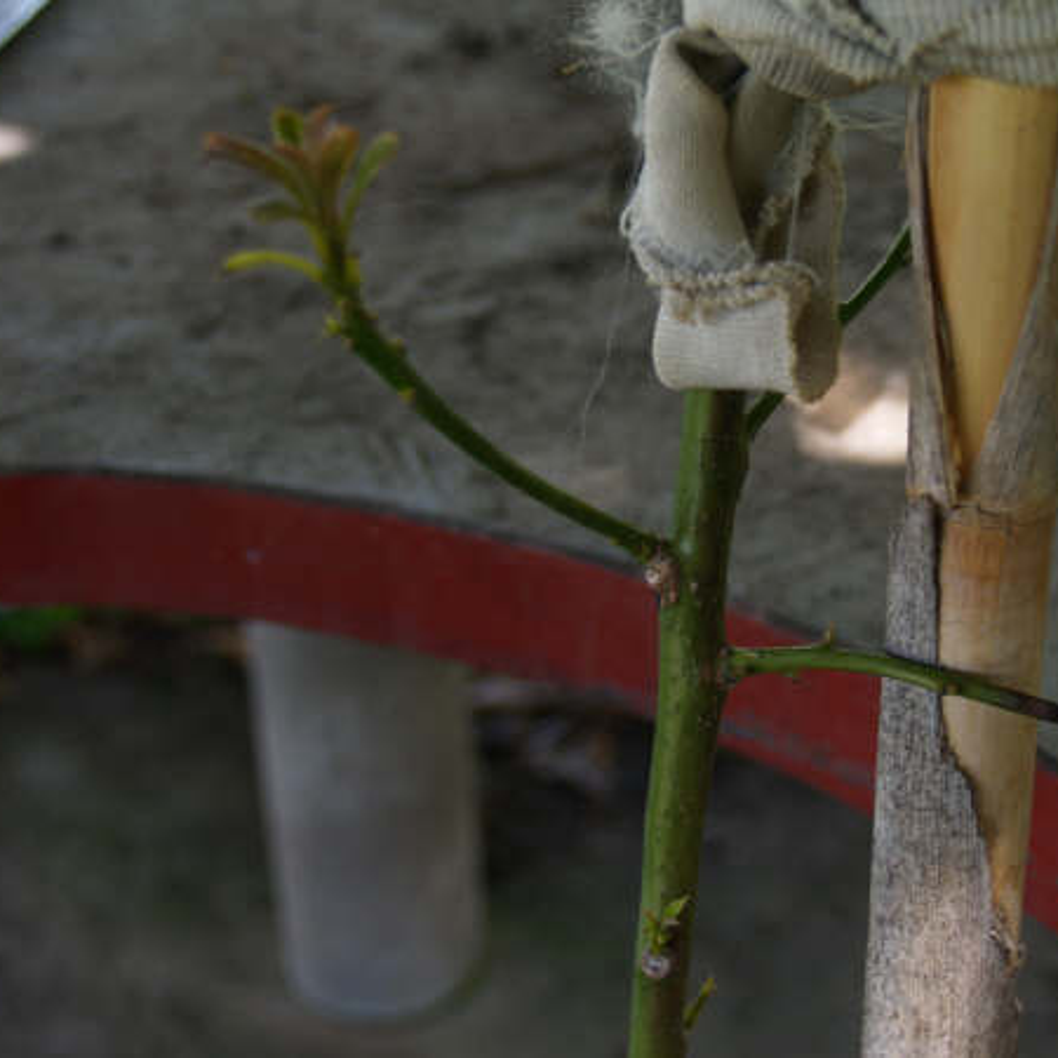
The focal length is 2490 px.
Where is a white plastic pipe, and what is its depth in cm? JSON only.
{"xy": [370, 821], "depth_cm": 114.0}
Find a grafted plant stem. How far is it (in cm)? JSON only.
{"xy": [476, 440], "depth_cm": 44.8}
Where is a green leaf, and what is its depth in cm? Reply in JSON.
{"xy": [259, 161], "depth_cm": 38.8}
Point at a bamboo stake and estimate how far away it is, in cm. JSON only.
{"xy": [986, 339], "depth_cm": 45.7}
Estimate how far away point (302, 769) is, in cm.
112.8
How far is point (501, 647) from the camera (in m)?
0.79
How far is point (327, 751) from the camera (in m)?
1.12
